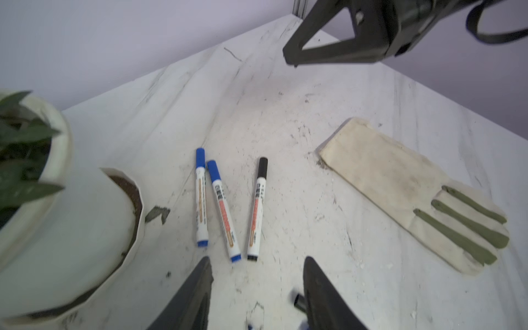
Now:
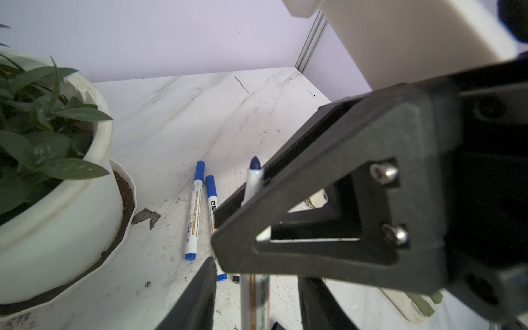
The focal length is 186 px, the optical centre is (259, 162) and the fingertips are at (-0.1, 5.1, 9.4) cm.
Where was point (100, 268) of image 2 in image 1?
[123, 267]
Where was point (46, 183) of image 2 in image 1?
[6, 210]
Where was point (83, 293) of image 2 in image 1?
[115, 290]
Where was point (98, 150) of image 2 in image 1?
[52, 167]
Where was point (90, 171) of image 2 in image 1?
[40, 191]
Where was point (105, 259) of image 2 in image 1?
[124, 258]
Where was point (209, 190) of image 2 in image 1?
[212, 175]
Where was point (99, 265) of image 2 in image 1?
[121, 265]
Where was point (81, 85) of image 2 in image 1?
[35, 106]
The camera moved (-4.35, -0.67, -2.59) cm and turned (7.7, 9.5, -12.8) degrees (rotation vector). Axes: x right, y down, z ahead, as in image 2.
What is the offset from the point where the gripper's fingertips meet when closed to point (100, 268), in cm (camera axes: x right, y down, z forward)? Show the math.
In image 1: (123, 267)
Lens distortion: small
Corrected for the turn = (123, 267) rotated by (-7.7, -9.5, 12.8) degrees = (22, 278)
Shift in x = 22 - 100 = -78 px
Pixels from centre = 22 - 259 = -237 px
Depth = (focal length × move right - pixels from centre × move ahead) / shift = (186 × (-4.35) - (-237) × (-2.59)) / (-78) = (-809.1 - 613.83) / (-78) = -1422.93 / (-78) = 18.2 cm
Right of the camera ≈ -15.5 cm
Down from the camera ≈ 9.8 cm
From the fingertips = (right, down, depth) - fingertips = (-15.5, 9.8, 18.2) - (-0.1, 5.1, 9.4) = (-15.4, 4.7, 8.8) cm
Would closing now pinch that exact spot? no
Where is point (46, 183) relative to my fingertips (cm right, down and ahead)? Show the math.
In image 1: (6, 210)
Lens distortion: small
Corrected for the turn = (6, 210) rotated by (-7.7, -9.5, 12.8) degrees = (-130, 174)
Shift in x = -130 - 46 = -176 px
Pixels from centre = -130 - 259 = -389 px
Depth = (focal length × move right - pixels from centre × move ahead) / shift = (186 × (-4.35) - (-389) × (-2.59)) / (-176) = (-809.1 - 1007.51) / (-176) = -1816.61 / (-176) = 10.3 cm
Right of the camera = (x - centre x) × depth / focal length = (46 - 259) × 10.3 / 186 = -11.8 cm
Down from the camera = (y - centre y) × depth / focal length = (183 - 162) × 10.3 / 186 = 1.2 cm
From the fingertips = (right, down, depth) - fingertips = (-11.8, 1.2, 10.3) - (-0.1, 5.1, 9.4) = (-11.7, -3.9, 0.9) cm
Would closing now pinch that exact spot? no
